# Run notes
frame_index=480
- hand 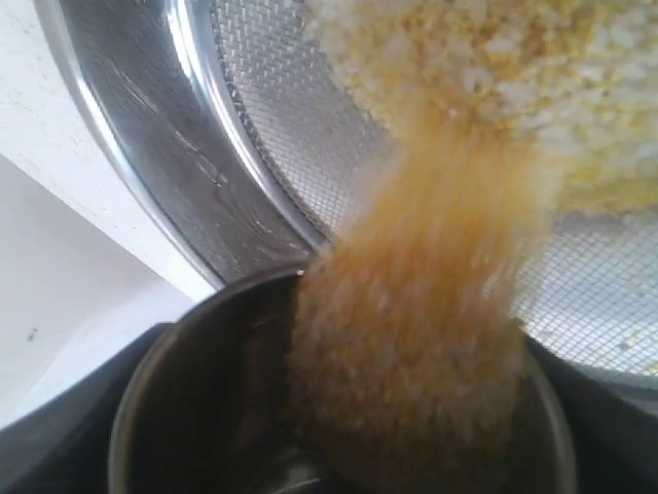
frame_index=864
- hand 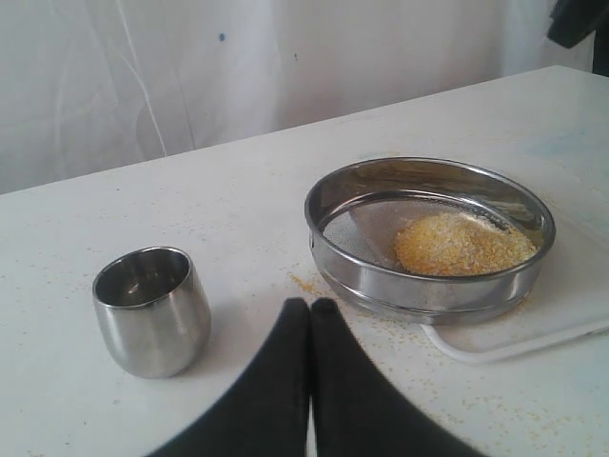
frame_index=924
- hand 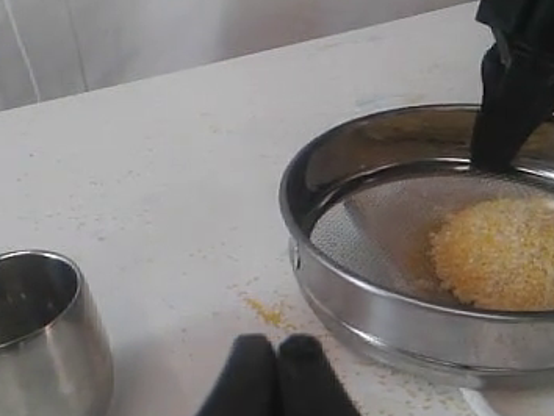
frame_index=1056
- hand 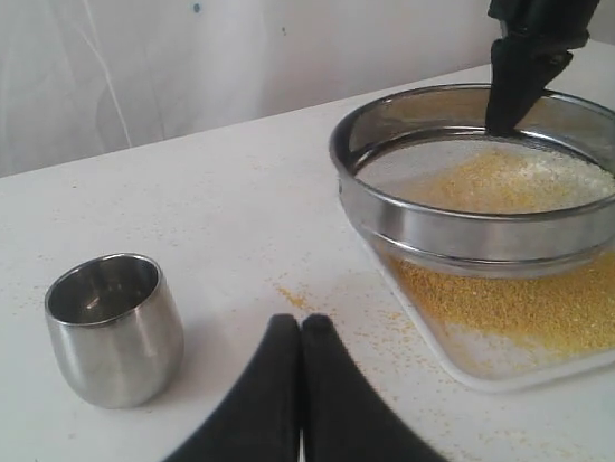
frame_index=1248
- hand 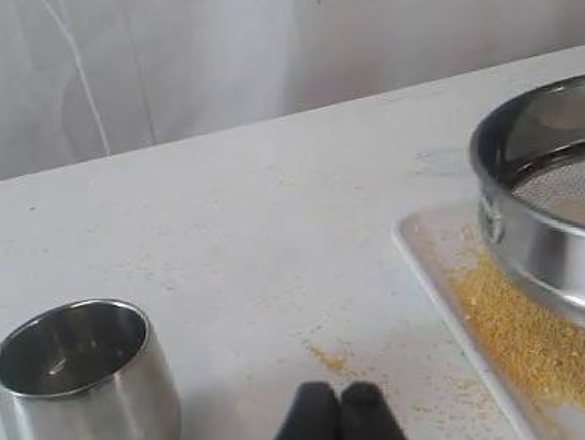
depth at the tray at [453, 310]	44 centimetres
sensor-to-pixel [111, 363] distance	37 centimetres
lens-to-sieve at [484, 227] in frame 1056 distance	33 centimetres
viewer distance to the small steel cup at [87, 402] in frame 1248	31 centimetres
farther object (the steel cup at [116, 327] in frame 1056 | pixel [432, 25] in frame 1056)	pixel [432, 25] in frame 1056
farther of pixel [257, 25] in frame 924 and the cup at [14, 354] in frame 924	pixel [257, 25] in frame 924
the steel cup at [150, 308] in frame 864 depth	31 centimetres
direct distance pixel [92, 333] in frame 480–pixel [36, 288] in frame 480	6 centimetres
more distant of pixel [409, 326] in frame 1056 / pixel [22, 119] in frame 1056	pixel [22, 119] in frame 1056
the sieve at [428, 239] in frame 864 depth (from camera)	45 centimetres
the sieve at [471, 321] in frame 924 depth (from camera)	34 centimetres
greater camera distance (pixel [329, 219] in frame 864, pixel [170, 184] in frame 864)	pixel [170, 184] in frame 864
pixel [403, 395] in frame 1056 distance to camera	34 centimetres
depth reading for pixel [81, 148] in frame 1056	75 centimetres
